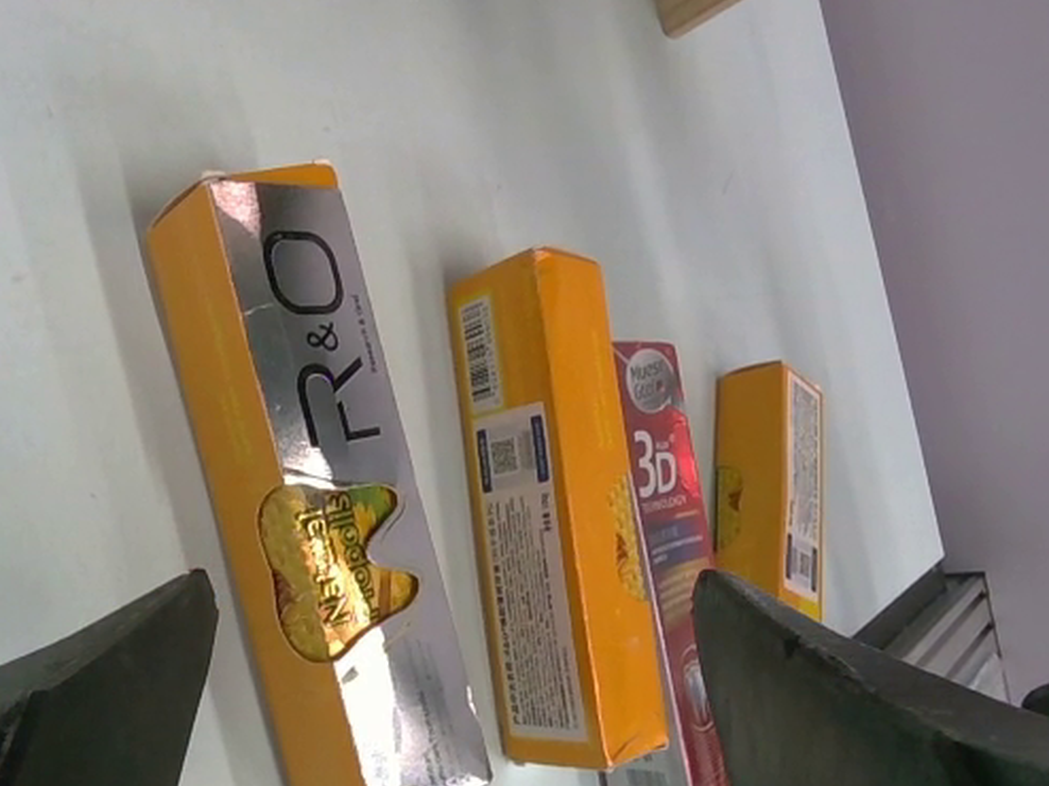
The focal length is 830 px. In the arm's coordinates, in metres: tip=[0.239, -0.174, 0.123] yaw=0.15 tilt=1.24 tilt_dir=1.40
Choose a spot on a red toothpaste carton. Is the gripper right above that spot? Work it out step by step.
Red toothpaste carton: at (676, 784)
Where the gripper would land: (170, 627)
Gap right in the image: about 0.196 m
Gap up in the image: about -0.055 m
Image right, in the arm's axes = (cos(yaw), sin(yaw)) = (cos(0.15), sin(0.15)) = (0.989, 0.149)
Image up, in the arm's axes = (-sin(yaw), cos(yaw)) = (-0.149, 0.989)
Move = gap right * image right + gap up * image up = 0.196 * (0.989, 0.149) + (-0.055) * (-0.149, 0.989) = (0.202, -0.025) m
Target = tip + move = (0.239, -0.174) + (0.202, -0.025) = (0.441, -0.199) m
Length of the move = sqrt(0.202^2 + (-0.025)^2) = 0.204 m
Lined up (within 0.02 m)? 0.204 >= 0.02, so no
